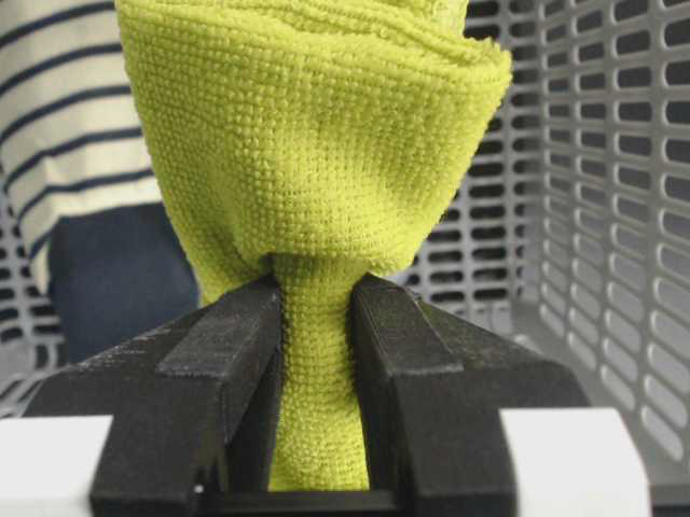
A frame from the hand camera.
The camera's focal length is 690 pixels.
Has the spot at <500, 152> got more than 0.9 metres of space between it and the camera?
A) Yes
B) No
B
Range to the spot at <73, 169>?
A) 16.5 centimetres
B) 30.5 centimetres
B
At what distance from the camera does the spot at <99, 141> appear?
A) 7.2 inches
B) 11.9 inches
B
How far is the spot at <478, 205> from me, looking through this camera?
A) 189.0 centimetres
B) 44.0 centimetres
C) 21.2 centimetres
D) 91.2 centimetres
B
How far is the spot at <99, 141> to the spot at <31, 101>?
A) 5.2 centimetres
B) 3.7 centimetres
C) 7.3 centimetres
B
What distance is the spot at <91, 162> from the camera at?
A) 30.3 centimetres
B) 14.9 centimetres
A
